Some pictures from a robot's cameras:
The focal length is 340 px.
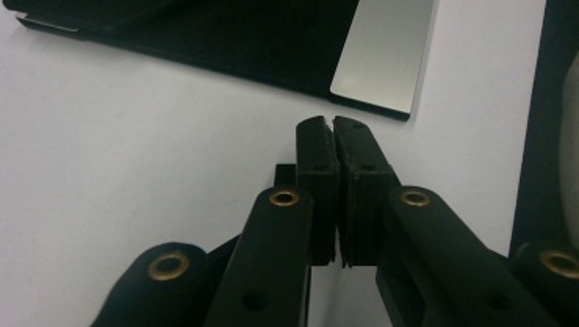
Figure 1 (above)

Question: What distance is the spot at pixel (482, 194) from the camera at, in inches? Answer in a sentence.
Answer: The estimated depth of the spot at pixel (482, 194) from the camera is 4.1 inches.

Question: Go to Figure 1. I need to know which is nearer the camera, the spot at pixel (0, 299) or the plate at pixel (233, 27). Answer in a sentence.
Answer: Of the plate at pixel (233, 27) and the spot at pixel (0, 299), the one nearer the lens is the spot at pixel (0, 299).

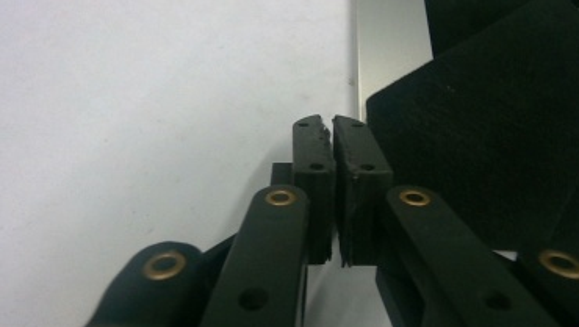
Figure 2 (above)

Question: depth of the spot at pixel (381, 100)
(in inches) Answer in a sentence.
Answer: Judging by eye, the spot at pixel (381, 100) is 4.4 inches from the camera.

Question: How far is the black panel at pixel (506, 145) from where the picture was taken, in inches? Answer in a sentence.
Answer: Relative to the camera, the black panel at pixel (506, 145) sits at a depth of 4.2 inches.

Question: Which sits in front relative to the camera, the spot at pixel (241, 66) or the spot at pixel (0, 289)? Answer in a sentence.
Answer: Of the spot at pixel (241, 66) and the spot at pixel (0, 289), the one in front from the camera's view is the spot at pixel (0, 289).

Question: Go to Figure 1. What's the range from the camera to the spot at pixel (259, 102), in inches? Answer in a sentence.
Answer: The distance from the camera to the spot at pixel (259, 102) is 4.9 inches.

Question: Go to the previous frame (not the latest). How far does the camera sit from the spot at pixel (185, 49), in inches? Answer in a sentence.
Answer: The estimated depth of the spot at pixel (185, 49) from the camera is 5.2 inches.

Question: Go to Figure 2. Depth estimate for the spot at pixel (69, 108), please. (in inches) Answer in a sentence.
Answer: Looking through the camera, the spot at pixel (69, 108) is about 4.8 inches away.

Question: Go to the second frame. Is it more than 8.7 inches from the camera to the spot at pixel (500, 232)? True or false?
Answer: false

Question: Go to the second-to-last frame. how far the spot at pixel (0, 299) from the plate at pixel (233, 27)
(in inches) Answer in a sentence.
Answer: The plate at pixel (233, 27) lies at a distance from the spot at pixel (0, 299) of about 4.6 inches.

